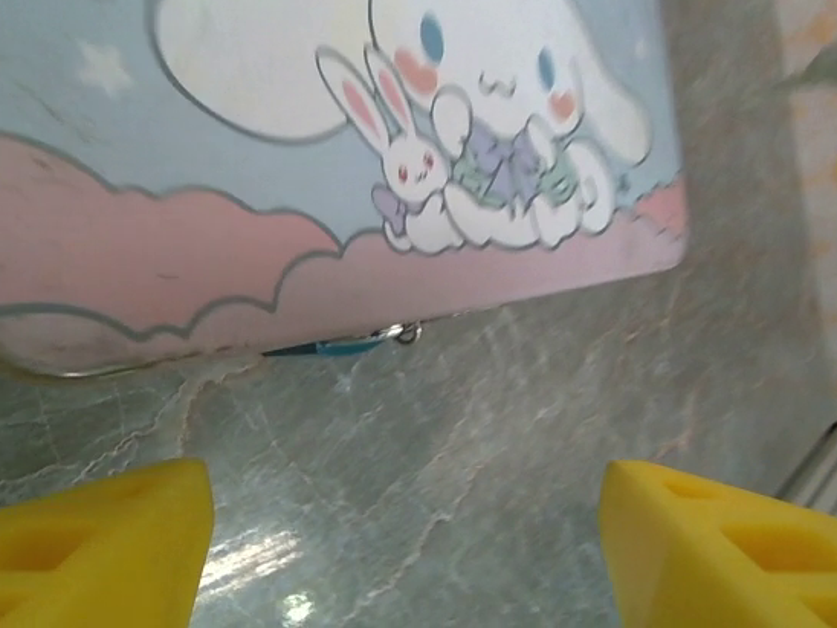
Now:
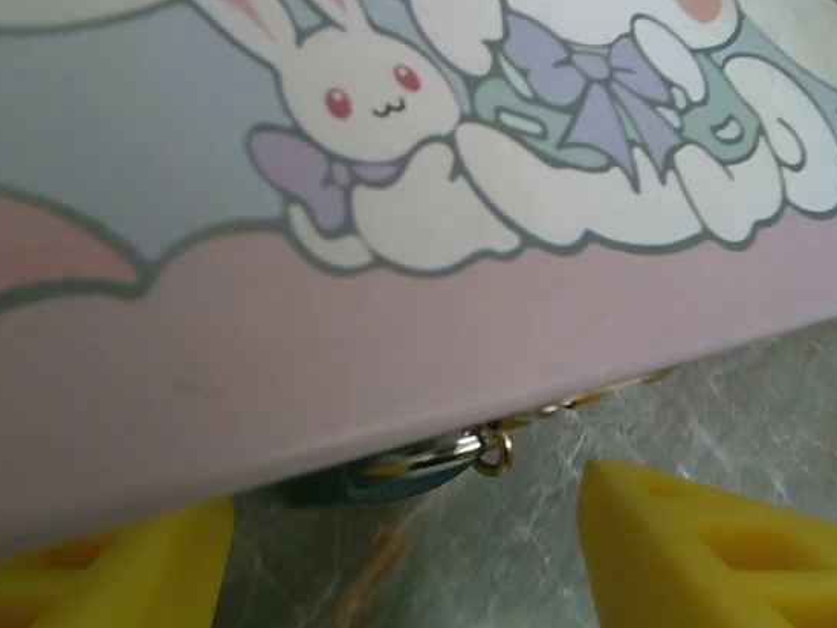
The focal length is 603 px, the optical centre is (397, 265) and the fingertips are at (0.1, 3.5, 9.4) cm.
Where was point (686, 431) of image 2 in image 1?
[499, 312]
